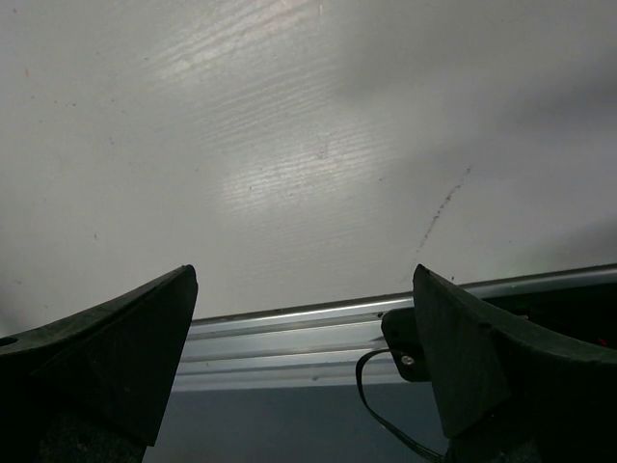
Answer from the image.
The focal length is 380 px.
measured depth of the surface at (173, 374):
12.7 cm
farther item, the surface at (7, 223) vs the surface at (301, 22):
The surface at (7, 223)
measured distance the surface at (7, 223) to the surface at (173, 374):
37.3 cm
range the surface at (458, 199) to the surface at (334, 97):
10.1 cm
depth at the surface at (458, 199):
24.0 cm
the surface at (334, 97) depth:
23.0 cm
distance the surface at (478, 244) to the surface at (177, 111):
22.6 cm
